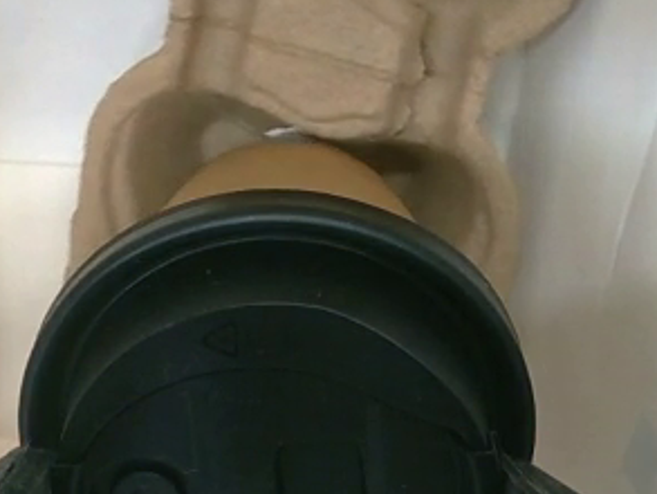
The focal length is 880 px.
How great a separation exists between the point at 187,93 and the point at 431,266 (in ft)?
0.33

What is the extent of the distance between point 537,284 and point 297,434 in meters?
0.14

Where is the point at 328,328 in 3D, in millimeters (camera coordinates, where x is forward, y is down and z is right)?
(130, 12, 0)

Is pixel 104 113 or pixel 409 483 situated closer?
pixel 409 483

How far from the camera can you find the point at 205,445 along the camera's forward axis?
0.440 ft

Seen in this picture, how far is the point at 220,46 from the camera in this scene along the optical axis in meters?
0.21

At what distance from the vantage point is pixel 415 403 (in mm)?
133

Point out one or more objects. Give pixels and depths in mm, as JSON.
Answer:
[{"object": "coffee", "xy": [276, 438], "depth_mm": 134}]

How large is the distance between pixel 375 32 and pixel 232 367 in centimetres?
10.3

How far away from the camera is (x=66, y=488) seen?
0.13 metres

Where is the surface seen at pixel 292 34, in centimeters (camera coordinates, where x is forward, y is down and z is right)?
(20.6, -4.7, -0.8)

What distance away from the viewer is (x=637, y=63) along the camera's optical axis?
0.753 feet

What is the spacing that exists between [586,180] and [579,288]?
30 mm

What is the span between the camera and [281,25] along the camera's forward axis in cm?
20.5

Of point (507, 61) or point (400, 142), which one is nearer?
point (400, 142)

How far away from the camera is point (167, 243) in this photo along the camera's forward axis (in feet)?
0.45

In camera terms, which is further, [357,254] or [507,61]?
[507,61]

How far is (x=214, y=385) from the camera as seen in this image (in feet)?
0.43
